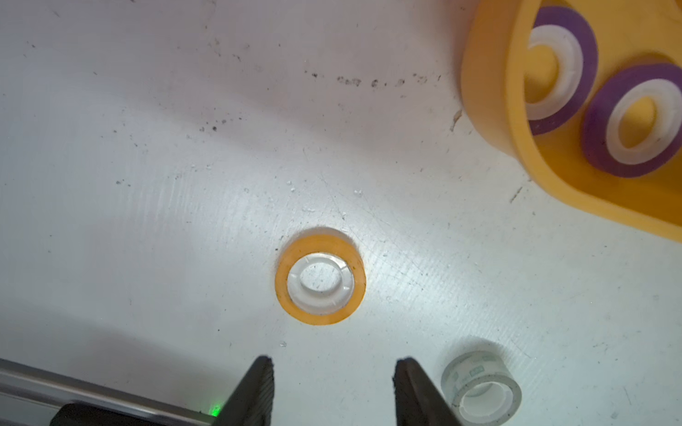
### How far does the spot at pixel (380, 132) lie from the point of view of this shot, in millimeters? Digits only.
163

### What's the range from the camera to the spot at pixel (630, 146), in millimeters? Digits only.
170

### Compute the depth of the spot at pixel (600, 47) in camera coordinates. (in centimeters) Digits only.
15.5

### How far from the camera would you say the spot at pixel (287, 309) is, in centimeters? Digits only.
18.8

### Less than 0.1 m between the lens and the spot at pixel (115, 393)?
No

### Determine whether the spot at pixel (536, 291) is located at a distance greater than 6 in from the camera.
Yes

